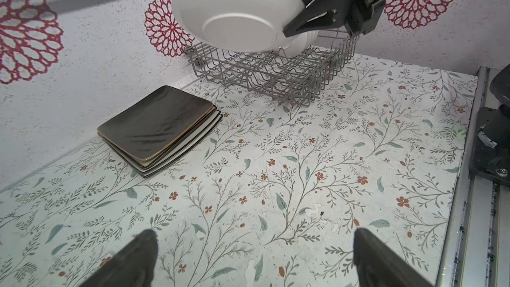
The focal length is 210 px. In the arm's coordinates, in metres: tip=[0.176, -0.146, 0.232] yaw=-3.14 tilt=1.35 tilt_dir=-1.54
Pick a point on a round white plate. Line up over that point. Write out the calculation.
Round white plate: at (235, 9)
Where the gripper would land: below the picture
Gap right in the picture: about -0.016 m
Gap up in the picture: about 0.214 m
Picture right, in the arm's axes = (cos(yaw), sin(yaw)) = (cos(-3.14), sin(-3.14)) = (-1.000, -0.002)
Picture up, in the arm's axes = (-sin(yaw), cos(yaw)) = (0.002, -1.000)
Move = gap right * picture right + gap up * picture up = -0.016 * (-1.000, -0.002) + 0.214 * (0.002, -1.000) = (0.016, -0.214) m
New position = tip + move = (0.176, -0.146) + (0.016, -0.214) = (0.192, -0.360) m
Distance to move = sqrt(0.016^2 + (-0.214)^2) = 0.215 m
Lined up to begin with (within 0.02 m)? 0.215 >= 0.02, so no
